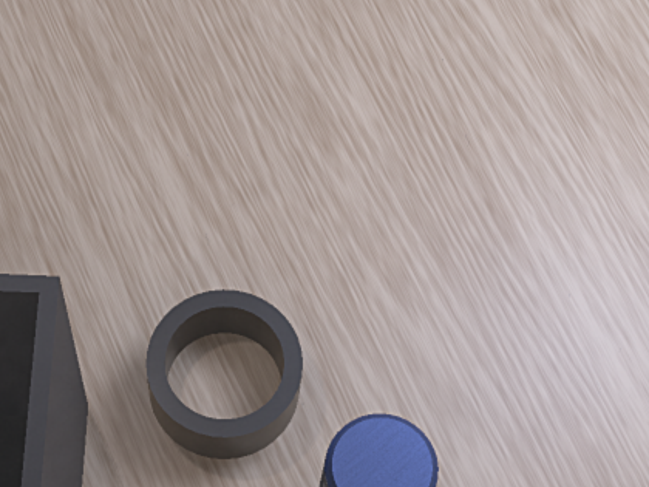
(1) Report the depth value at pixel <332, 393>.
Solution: approx. 1.103 m
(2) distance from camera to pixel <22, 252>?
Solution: approx. 1.131 m
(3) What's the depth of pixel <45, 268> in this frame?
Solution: approx. 1.127 m
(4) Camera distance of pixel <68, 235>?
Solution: approx. 1.138 m
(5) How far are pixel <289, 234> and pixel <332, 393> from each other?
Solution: approx. 0.119 m
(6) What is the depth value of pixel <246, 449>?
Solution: approx. 1.068 m
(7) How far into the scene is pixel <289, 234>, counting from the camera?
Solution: approx. 1.148 m
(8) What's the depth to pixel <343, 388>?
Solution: approx. 1.105 m
